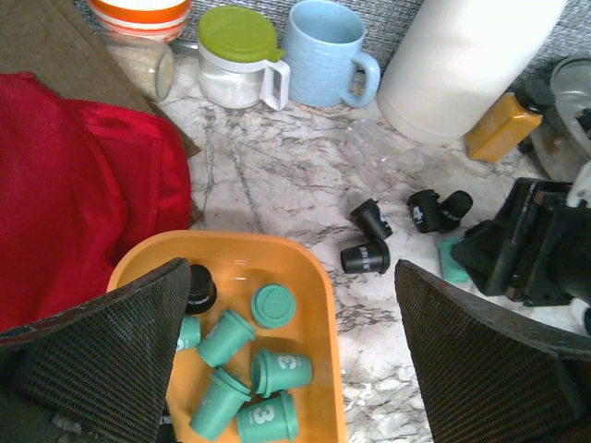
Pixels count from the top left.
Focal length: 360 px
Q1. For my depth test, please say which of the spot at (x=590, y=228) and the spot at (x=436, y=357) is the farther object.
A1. The spot at (x=590, y=228).

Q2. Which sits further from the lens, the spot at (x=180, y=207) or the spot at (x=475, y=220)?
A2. The spot at (x=475, y=220).

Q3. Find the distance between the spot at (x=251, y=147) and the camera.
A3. 41.4 cm.

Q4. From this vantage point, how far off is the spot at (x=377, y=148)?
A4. 44.6 cm.

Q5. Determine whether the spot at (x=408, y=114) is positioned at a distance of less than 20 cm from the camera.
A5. No.

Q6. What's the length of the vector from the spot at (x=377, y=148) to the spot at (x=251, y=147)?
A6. 15.4 cm.

